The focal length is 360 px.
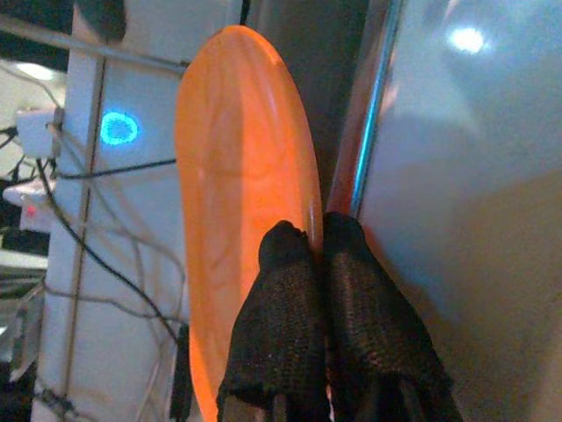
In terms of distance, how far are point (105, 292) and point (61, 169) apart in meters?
0.19

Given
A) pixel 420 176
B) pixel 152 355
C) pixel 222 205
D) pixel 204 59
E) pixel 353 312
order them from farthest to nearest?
pixel 152 355 > pixel 222 205 > pixel 204 59 > pixel 420 176 > pixel 353 312

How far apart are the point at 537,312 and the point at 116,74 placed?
1.873ft

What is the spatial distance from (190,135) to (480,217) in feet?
0.66

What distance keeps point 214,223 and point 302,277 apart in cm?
17.4

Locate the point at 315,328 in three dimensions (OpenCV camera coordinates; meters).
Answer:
(0.005, 0.020, 0.061)

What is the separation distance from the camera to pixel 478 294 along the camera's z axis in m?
0.07

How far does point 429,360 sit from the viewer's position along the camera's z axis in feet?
0.20

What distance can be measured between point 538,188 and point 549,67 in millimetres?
23

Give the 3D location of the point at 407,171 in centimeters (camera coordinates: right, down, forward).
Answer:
(3.4, -1.2, 9.8)

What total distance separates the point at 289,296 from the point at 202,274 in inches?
8.18

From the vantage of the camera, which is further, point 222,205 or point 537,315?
point 222,205

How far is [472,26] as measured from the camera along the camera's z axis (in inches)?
3.28

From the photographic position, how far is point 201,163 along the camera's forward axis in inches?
9.32

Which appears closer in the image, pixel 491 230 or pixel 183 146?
pixel 491 230

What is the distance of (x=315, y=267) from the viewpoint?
81mm

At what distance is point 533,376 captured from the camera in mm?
65

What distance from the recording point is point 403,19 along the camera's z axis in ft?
0.36

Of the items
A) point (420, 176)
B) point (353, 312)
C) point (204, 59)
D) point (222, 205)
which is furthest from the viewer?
point (222, 205)

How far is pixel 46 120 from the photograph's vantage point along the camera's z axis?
0.46 metres

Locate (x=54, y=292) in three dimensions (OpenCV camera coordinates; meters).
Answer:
(-0.340, 0.111, 0.513)

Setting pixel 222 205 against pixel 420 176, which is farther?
pixel 222 205

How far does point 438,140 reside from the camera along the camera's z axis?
0.09 meters
